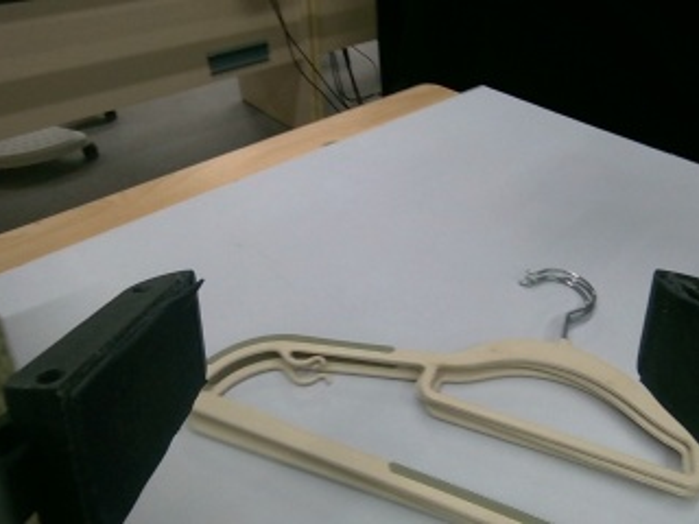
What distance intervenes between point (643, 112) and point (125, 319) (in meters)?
1.064

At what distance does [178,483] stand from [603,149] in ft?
1.719

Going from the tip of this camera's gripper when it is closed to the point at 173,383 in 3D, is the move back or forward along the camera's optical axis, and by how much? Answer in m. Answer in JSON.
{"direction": "back", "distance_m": 0.031}

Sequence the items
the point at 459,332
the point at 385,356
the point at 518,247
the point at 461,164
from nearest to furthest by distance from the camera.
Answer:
the point at 385,356 < the point at 459,332 < the point at 518,247 < the point at 461,164

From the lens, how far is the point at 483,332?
1.082 ft

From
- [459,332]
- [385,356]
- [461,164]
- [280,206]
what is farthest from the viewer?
[461,164]

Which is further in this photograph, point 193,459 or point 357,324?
point 357,324

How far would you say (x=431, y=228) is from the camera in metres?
0.424

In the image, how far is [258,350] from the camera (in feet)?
1.037

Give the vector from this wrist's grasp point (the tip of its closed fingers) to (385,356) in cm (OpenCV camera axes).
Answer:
(0.9, 5.4, 19.4)

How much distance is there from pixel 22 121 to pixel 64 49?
0.215 metres

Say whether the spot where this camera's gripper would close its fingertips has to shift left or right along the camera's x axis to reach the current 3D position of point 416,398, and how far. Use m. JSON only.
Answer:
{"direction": "right", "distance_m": 0.026}

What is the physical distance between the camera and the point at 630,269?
1.218 feet

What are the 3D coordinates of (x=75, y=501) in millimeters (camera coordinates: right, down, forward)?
(-34, 30, 61)

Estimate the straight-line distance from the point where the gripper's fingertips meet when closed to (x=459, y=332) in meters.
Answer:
0.231

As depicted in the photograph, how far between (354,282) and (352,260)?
0.086 ft

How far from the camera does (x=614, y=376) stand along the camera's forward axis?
0.939 ft

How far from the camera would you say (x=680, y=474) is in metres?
0.243

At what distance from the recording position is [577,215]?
16.93 inches

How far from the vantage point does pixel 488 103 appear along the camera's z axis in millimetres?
623

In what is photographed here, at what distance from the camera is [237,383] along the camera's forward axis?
0.305 meters

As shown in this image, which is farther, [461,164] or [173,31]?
[173,31]

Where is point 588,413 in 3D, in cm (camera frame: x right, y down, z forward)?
(14.5, 9.2, 27.8)

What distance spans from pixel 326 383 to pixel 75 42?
4.356 feet

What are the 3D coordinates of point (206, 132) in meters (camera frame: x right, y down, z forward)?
(-0.577, -0.527, 1.948)

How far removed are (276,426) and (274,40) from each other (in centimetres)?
154.7

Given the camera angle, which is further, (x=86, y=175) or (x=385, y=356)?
(x=86, y=175)
